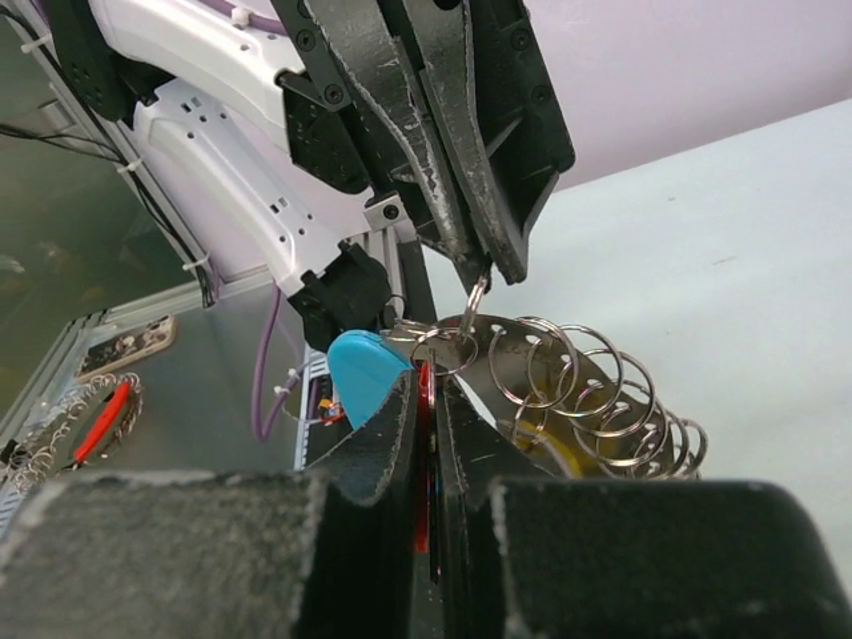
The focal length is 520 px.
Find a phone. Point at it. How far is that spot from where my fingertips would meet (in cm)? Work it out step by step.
Where the fingertips would meet: pixel (427, 382), depth: about 14.9 cm
Phone: pixel (152, 338), depth: about 73.0 cm
Forward = object depth - fingertip depth = 73.0 - 14.9 = 58.1 cm
Right of the fingertips: about -39.3 cm
Down from the fingertips: about 0.6 cm
Total distance = sqrt(forward^2 + right^2 + down^2) = sqrt(58.1^2 + (-39.3)^2 + 0.6^2) = 70.1 cm
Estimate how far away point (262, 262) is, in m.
0.802
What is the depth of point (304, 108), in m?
0.286
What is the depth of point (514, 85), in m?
0.168
